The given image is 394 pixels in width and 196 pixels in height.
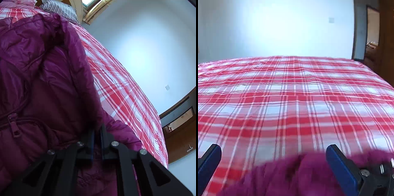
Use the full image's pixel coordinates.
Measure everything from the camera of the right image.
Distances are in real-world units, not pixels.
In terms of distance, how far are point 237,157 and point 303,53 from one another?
195.3 centimetres

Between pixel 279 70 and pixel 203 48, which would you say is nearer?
pixel 279 70

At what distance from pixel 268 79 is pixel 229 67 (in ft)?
1.434

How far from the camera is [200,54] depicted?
1519 millimetres

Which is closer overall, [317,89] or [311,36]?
[317,89]

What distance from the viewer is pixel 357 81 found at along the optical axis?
666mm

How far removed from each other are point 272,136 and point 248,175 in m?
0.129

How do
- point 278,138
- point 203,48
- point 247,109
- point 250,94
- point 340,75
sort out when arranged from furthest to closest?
point 203,48
point 340,75
point 250,94
point 247,109
point 278,138

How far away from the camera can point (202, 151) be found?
236 mm

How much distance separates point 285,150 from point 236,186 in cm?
14.0

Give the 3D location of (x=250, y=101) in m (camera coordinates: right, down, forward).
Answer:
(-0.167, 0.013, 0.446)

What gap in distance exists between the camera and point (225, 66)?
0.870 metres

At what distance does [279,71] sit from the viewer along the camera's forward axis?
72.8 cm

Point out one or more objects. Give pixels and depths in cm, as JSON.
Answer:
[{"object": "bed", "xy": [282, 95], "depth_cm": 49.5}]

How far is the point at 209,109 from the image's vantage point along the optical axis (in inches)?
15.34

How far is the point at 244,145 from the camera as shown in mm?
282

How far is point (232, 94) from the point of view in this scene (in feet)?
1.604

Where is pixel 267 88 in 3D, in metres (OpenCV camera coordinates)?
(-0.122, -0.043, 0.542)
